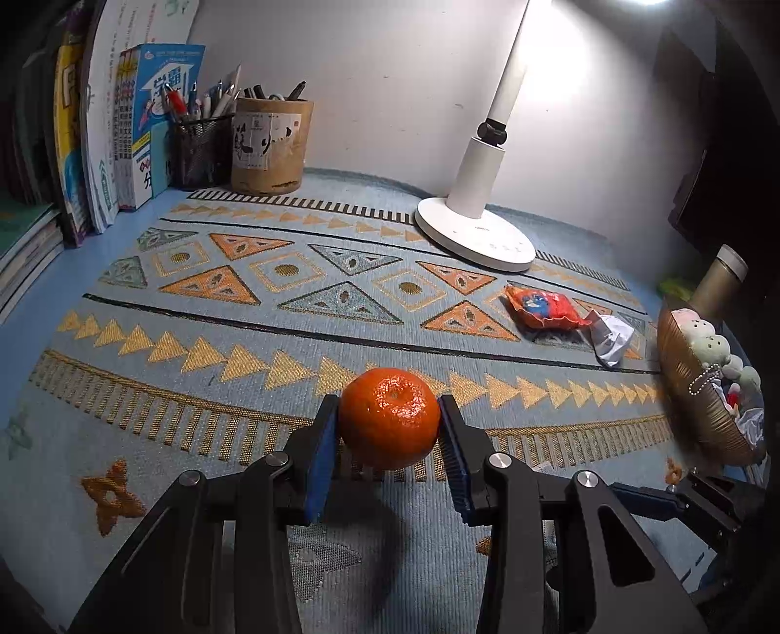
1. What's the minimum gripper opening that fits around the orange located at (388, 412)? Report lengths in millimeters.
37 mm
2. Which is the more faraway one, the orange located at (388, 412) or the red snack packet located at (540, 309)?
The red snack packet
